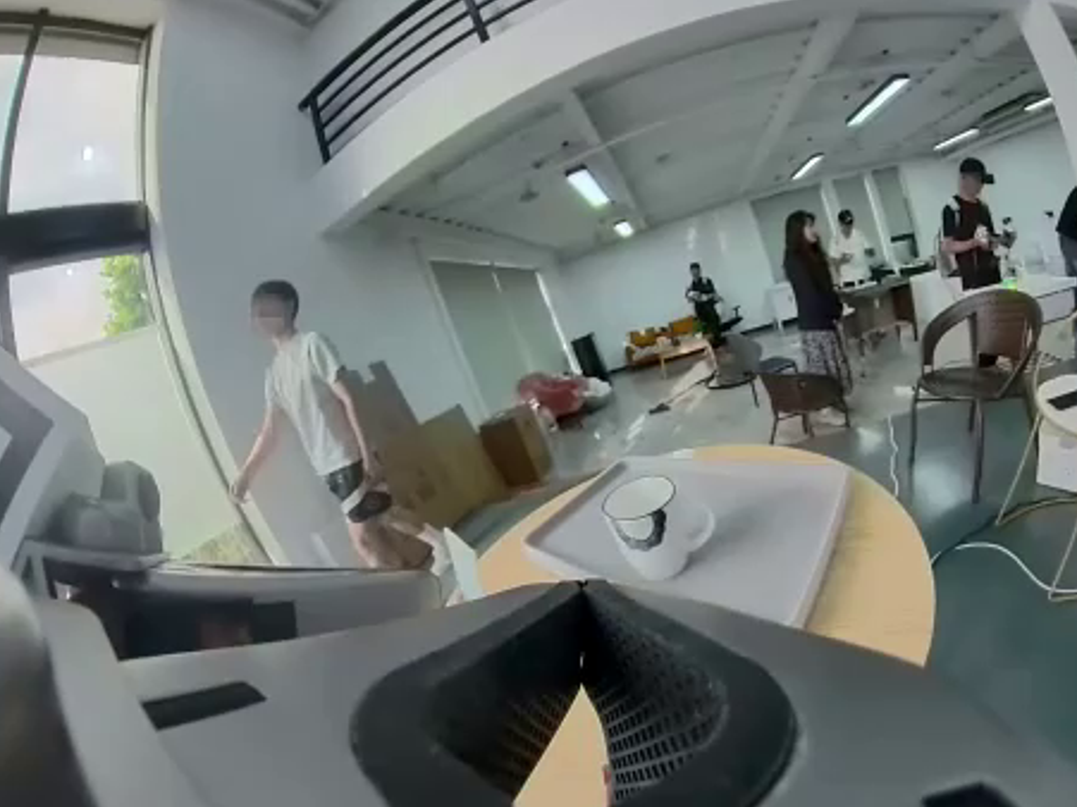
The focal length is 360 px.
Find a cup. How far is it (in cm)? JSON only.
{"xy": [655, 528], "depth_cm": 32.4}
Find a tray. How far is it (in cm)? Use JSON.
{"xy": [765, 555], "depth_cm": 33.1}
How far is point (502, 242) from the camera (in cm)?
459.0
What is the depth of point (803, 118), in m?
3.06
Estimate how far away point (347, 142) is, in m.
2.07
